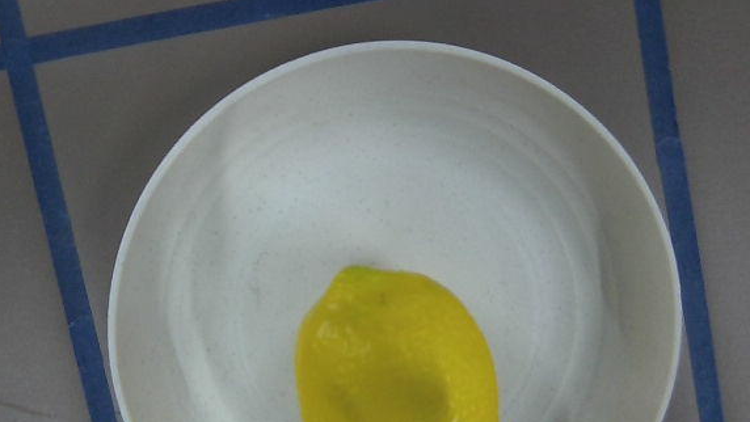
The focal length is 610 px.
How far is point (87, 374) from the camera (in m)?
0.236
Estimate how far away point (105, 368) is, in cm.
23.6
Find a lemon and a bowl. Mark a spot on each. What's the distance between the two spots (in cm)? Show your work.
Lemon: pixel (396, 376), depth ≈ 17.2 cm
Bowl: pixel (430, 160), depth ≈ 22.4 cm
Gap in the image plane ≈ 7.1 cm
Depth gap = 22.4 - 17.2 = 5.2 cm
Total distance = √(gap in the image plane² + depth gap²) = √(7.1² + 5.2²) = 8.8 cm
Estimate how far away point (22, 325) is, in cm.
23.4
